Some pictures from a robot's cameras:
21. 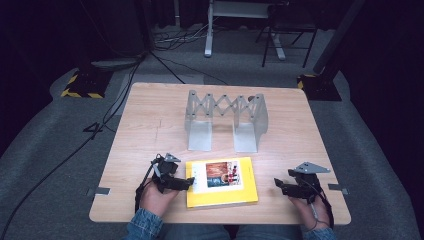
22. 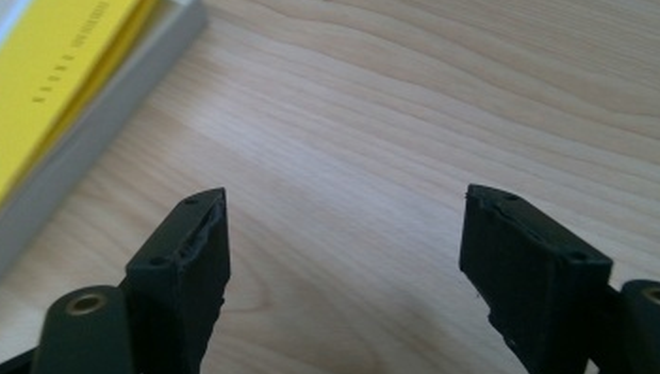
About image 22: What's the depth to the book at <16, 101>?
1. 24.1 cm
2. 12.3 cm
2
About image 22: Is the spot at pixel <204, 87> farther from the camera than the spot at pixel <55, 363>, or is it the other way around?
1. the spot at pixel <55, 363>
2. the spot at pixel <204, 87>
2
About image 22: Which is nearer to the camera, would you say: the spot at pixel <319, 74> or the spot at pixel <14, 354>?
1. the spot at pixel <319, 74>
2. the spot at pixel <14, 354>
2
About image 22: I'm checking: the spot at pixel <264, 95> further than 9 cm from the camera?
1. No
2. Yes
2
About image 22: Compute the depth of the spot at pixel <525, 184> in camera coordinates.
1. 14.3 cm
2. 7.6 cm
1
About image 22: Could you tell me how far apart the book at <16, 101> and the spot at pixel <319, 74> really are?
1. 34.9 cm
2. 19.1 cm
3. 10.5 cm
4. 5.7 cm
3
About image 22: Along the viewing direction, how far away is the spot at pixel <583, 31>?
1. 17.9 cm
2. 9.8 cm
1
